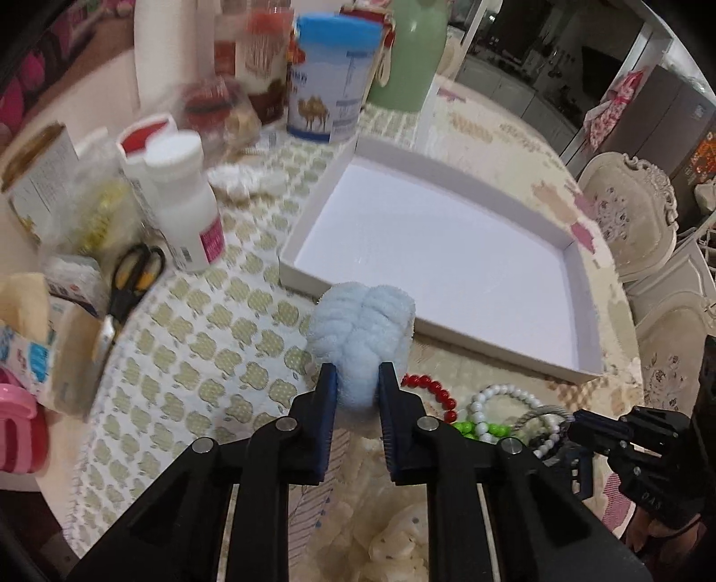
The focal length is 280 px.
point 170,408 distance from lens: 14.8 cm.
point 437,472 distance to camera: 6.0 cm.
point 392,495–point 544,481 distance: 14.1 cm.
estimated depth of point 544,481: 4.8 cm.
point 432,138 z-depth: 38.2 cm.
